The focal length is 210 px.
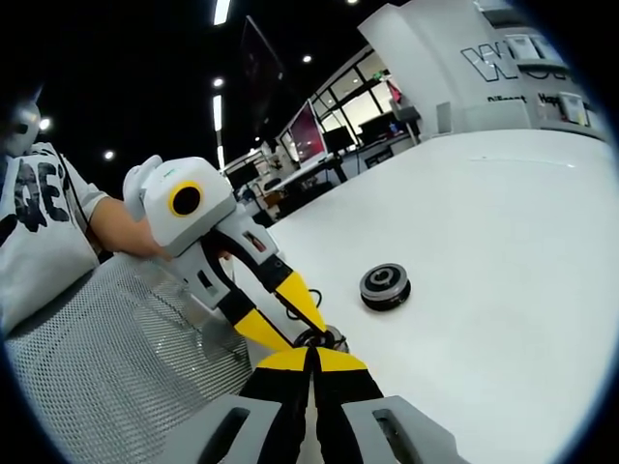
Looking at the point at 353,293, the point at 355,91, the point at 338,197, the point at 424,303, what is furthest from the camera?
the point at 355,91

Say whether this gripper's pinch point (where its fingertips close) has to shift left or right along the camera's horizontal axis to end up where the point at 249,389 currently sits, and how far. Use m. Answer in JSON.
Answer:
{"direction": "left", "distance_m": 0.028}

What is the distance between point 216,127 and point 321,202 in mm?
3360

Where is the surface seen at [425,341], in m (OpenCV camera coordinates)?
(0.075, 0.064, 0.110)

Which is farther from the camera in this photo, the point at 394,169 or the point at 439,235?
the point at 394,169

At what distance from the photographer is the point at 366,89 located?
2624 mm

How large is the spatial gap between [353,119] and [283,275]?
159.28 inches

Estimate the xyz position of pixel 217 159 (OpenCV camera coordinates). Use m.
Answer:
(-2.269, -2.063, 4.233)

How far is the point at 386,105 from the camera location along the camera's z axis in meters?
2.562

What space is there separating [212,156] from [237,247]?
4.950m

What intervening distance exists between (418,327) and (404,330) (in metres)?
0.010

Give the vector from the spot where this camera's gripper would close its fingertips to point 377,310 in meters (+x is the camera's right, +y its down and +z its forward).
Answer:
(0.049, -0.009, 0.028)

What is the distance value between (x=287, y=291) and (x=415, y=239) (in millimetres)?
160

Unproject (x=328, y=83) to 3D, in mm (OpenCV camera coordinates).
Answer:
(317, -3091, 2985)

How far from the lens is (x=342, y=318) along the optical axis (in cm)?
16.9

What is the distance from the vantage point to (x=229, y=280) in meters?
0.152

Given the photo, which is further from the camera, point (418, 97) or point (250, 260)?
point (418, 97)

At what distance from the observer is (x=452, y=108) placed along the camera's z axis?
52.41 inches

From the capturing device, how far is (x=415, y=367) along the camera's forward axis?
0.098 meters

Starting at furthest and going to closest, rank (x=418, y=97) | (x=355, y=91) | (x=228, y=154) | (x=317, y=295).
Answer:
(x=228, y=154) > (x=355, y=91) > (x=418, y=97) > (x=317, y=295)

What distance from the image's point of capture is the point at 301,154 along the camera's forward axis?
90.3 centimetres

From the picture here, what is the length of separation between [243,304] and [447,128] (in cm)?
232.3

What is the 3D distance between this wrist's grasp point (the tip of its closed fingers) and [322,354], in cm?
3.3

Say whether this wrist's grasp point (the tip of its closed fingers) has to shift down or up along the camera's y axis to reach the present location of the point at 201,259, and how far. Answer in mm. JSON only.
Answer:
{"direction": "up", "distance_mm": 51}

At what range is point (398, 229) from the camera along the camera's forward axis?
0.251 meters

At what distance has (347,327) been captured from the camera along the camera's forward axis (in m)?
0.157

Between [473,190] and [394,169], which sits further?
[394,169]
